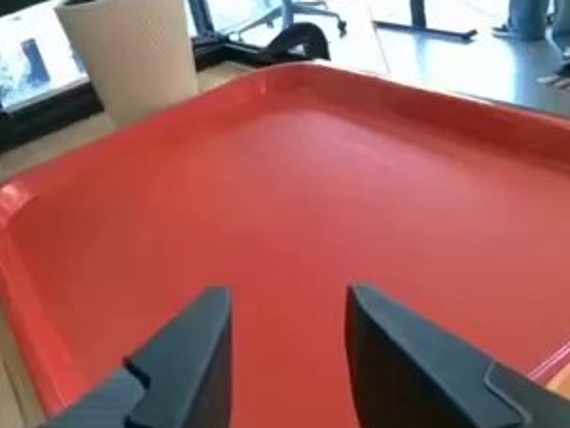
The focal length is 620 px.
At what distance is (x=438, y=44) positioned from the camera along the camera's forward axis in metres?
3.266

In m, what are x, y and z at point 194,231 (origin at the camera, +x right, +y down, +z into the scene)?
(-0.067, 0.013, 0.444)

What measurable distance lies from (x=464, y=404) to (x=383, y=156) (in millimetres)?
430

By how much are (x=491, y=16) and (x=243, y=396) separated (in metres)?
3.444

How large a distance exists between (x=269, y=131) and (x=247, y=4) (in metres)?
3.120

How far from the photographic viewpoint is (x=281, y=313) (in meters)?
0.350

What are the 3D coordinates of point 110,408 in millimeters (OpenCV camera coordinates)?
(-18, 20, 62)

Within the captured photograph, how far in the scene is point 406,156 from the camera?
48.0 cm

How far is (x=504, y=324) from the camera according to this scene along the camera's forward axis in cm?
31.0

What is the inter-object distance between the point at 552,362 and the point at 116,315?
0.804 ft

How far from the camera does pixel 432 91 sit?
0.498 m

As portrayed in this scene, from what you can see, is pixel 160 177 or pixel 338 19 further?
pixel 338 19

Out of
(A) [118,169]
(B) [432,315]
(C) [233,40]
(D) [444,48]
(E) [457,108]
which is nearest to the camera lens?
(B) [432,315]

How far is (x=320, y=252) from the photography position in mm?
391

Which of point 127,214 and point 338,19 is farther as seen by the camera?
point 338,19

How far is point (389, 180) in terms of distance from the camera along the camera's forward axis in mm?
451

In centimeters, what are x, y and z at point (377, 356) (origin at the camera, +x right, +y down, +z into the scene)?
(1.3, 2.0, 8.9)

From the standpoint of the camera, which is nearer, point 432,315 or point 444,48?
point 432,315

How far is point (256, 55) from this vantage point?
0.713m

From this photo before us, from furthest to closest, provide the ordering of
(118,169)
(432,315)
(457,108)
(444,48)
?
(444,48) → (118,169) → (457,108) → (432,315)

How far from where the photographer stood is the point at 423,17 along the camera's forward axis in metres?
3.416

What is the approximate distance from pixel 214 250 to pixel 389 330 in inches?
13.26

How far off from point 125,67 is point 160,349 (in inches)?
21.34
